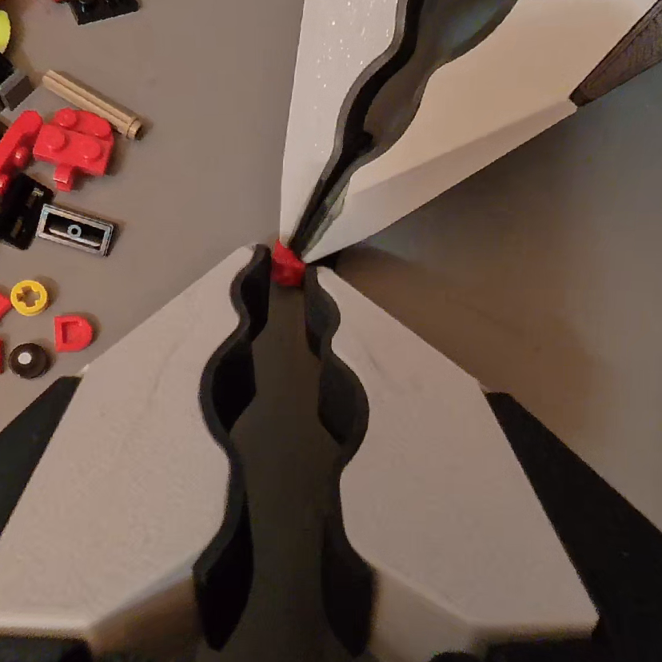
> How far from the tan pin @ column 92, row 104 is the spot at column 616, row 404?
Best guess: 157 millimeters.
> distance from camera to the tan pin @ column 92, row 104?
151 millimeters or so.
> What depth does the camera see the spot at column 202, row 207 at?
158 millimeters, roughly.
